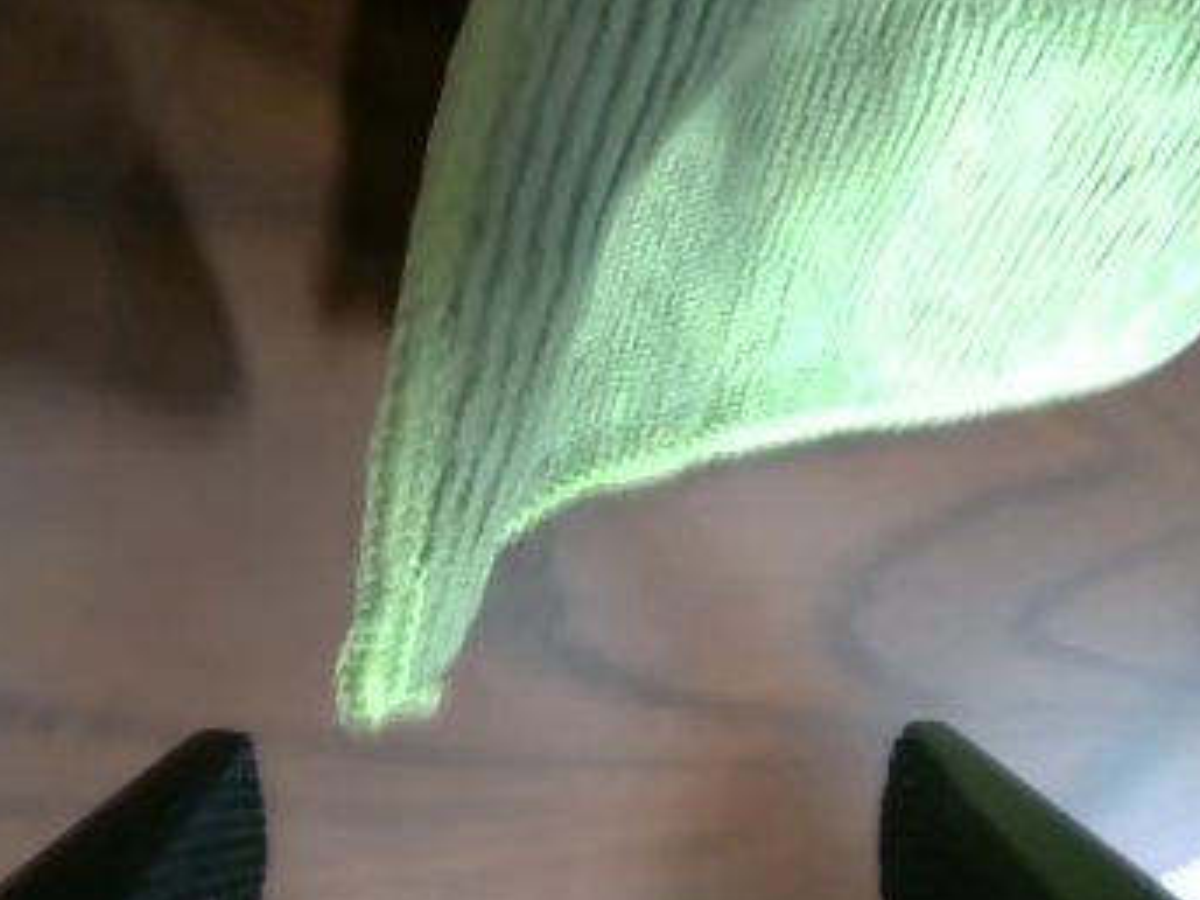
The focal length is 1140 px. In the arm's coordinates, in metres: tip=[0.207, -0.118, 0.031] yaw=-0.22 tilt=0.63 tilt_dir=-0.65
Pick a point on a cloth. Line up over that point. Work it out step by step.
Cloth: at (974, 29)
Going straight down, the gripper lands at: (314, 455)
Gap right in the picture ≈ 0.074 m
Gap up in the picture ≈ 0.037 m
Picture right, in the arm's axes = (cos(yaw), sin(yaw)) = (cos(-0.22), sin(-0.22)) = (0.976, -0.218)
Picture up, in the arm's axes = (-sin(yaw), cos(yaw)) = (0.218, 0.976)
Move = gap right · picture right + gap up · picture up = 0.074 · (0.976, -0.218) + 0.037 · (0.218, 0.976) = (0.080, 0.020) m
Target = tip + move = (0.207, -0.118) + (0.080, 0.020) = (0.287, -0.098) m
Distance to move = √(0.080² + 0.020²) = 0.082 m
Lined up before moving (within 0.02 m)? 0.082 ≥ 0.02, so no
